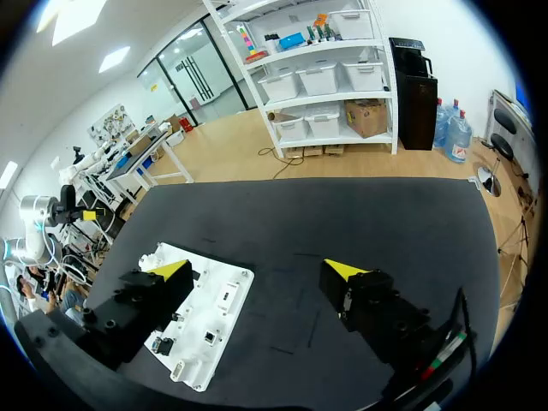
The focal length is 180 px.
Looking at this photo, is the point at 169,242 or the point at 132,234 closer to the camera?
the point at 169,242

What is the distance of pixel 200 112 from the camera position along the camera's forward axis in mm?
3343

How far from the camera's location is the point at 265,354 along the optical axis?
190 mm

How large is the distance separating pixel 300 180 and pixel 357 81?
108.0 centimetres

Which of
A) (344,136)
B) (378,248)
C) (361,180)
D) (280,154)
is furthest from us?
(280,154)

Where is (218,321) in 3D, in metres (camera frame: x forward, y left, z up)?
(0.243, 0.075, -0.198)

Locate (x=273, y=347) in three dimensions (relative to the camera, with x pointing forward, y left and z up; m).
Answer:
(0.195, -0.012, -0.208)

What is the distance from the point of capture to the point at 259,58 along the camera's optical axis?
1073 mm

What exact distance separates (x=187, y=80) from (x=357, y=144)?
3.280 metres

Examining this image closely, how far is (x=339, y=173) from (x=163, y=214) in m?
1.237

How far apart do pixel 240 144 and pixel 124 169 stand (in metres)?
1.467

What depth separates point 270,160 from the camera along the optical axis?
5.885ft

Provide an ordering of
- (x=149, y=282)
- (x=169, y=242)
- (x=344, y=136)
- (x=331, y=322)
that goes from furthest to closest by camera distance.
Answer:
(x=344, y=136) → (x=169, y=242) → (x=331, y=322) → (x=149, y=282)

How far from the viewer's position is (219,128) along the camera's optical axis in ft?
9.971

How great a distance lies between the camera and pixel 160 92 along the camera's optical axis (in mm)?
2927

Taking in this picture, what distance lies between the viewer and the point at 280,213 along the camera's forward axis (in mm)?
359

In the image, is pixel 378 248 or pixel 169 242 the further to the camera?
pixel 169 242

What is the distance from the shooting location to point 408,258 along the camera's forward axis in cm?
19.9

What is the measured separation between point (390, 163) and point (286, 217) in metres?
1.297

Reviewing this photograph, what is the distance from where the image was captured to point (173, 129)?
3400mm

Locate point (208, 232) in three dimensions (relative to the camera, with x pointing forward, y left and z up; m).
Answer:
(0.400, 0.130, -0.073)

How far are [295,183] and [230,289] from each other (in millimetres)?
259

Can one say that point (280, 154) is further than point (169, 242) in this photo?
Yes
